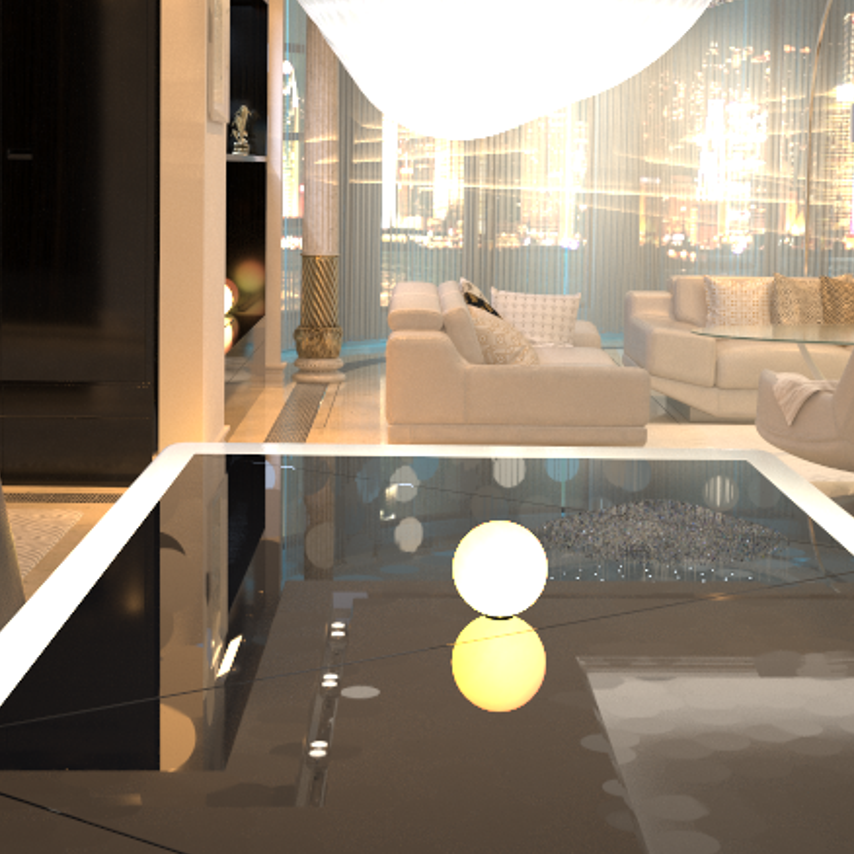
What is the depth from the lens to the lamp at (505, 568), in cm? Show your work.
Edge pixels: (500, 520), (500, 617)
True size across the line of sight: about 13.0 cm
Size in pixels = 617 - 520 = 97 px
Focal length: about 1730 px
Distance = focal length * true size / size in pixels = 1730 * 13.0 / 97 = 231.9 cm
